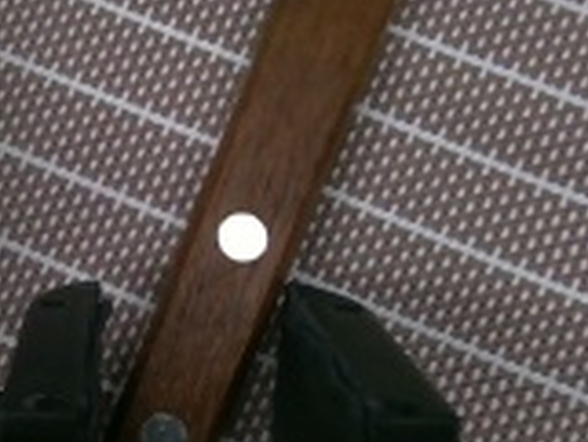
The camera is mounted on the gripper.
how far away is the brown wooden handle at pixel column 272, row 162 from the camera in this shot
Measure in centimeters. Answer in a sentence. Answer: The z-distance from the camera to the brown wooden handle at pixel column 272, row 162 is 9.5 cm.
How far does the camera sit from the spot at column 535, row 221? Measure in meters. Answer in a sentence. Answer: The spot at column 535, row 221 appears at a camera distance of 0.126 m.
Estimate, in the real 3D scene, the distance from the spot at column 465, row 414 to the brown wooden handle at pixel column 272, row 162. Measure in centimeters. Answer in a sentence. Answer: A straight line from the spot at column 465, row 414 to the brown wooden handle at pixel column 272, row 162 would be 5.0 cm long.
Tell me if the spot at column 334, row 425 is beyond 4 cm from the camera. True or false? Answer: True.
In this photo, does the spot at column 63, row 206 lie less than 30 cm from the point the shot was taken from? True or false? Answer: True.
